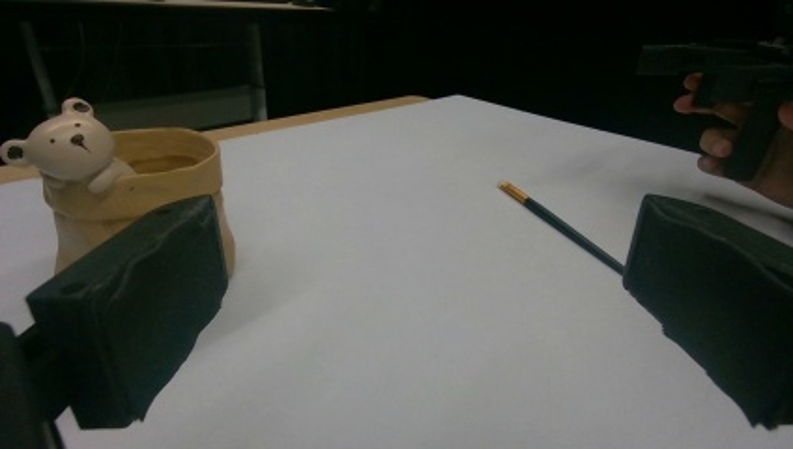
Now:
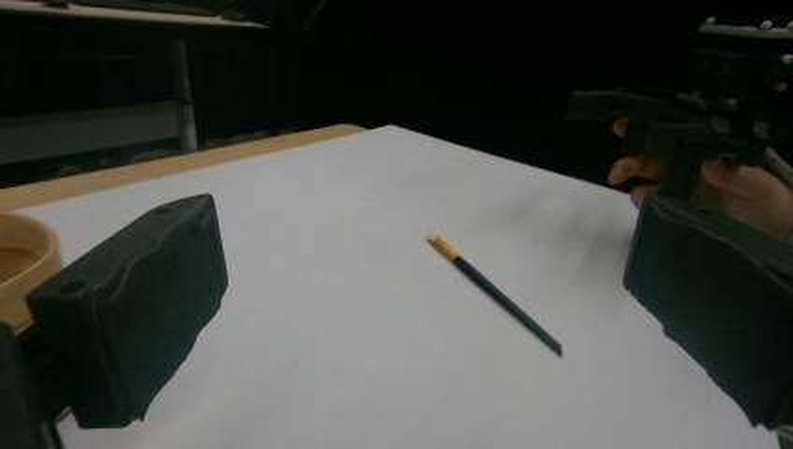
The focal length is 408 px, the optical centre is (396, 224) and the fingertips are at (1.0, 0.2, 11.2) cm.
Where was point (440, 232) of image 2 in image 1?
[511, 179]
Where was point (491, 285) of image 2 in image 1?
[561, 222]
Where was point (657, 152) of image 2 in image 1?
[727, 93]
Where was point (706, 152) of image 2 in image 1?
[783, 93]
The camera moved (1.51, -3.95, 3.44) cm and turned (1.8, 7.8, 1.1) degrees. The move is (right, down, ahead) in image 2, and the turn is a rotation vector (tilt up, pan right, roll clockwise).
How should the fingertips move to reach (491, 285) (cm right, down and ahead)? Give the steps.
Same point in image 1: (561, 222)
Lens distortion: small
Without the rotation = (561, 222) rotated by (-1.8, -7.8, -1.1) degrees = (499, 232)
Parallax in y = 232 − 285 = -53 px
Pixels from centre = 232 − 224 = 8 px
Depth = (focal length × move down − pixels from centre × move ahead) / parallax = (408 × (-3.95) − 8 × 3.44) / (-53) = (-1611.6 − 27.52) / (-53) = -1639.12 / (-53) = 30.9 cm
Right of the camera = (x − centre x) × depth / focal length = (491 − 396) × 30.9 / 408 = 7.2 cm
Down from the camera = (y − centre y) × depth / focal length = (285 − 224) × 30.9 / 408 = 4.6 cm
Offset = (right, down, depth) − fingertips = (7.2, 4.6, 30.9) − (1.0, 0.2, 11.2) = (6.2, 4.4, 19.7) cm
Between the fingers? no
